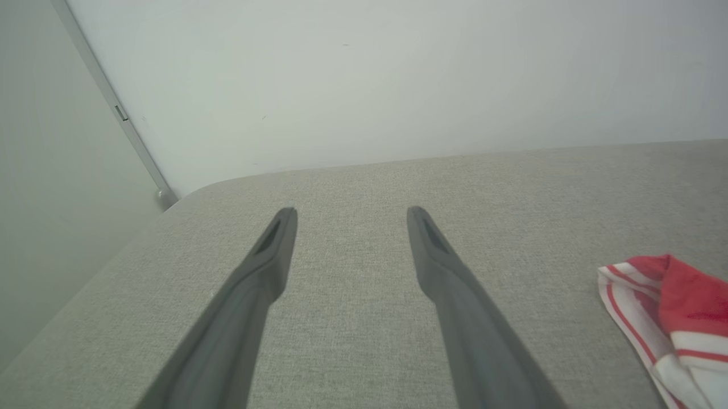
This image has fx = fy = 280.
Q: I want to know how far the white wall at pixel (398, 74) is from the camera.
A: ~21.3 in.
Q: Find the distance between pixel (131, 72) and the camera.
A: ~23.2 in.
Q: depth of the grey fabric tabletop at pixel (512, 187)
A: ~12.5 in.
Q: Depth-wise, which is further back, pixel (319, 65) or pixel (651, 392)?
A: Pixel (319, 65).
Q: Which is more close to camera, pixel (672, 122) or pixel (538, 294)?
A: Pixel (538, 294).
Q: What's the length of the vector from the white wall at pixel (398, 74) to the grey fabric tabletop at pixel (512, 187)?
A: ~13.1 in.
Q: Between pixel (538, 294) and pixel (651, 392), what's the distance?
A: ~3.0 in.
